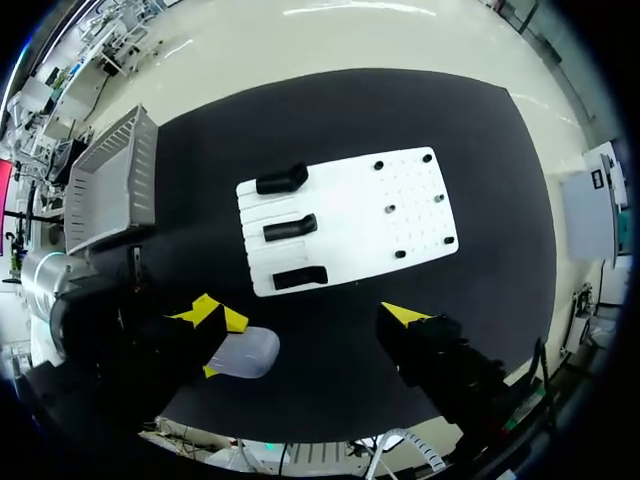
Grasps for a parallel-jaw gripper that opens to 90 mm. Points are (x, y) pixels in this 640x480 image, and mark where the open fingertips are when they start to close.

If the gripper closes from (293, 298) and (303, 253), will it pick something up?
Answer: Yes

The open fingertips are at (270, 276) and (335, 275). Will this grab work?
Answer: Yes

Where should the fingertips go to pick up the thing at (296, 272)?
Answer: [[298, 259], [304, 291]]

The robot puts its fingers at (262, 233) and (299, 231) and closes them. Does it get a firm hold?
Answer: No

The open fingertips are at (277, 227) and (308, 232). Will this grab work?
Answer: No

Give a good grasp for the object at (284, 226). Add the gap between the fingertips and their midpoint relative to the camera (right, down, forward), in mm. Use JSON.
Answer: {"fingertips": [[289, 214], [295, 246]], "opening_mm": 41, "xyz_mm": [-19, -4, 267]}

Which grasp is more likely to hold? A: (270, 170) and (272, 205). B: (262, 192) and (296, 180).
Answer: A

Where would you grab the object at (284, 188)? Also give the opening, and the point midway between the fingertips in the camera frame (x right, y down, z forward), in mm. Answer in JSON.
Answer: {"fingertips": [[281, 168], [288, 202]], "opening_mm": 49, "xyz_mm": [-31, -64, 273]}

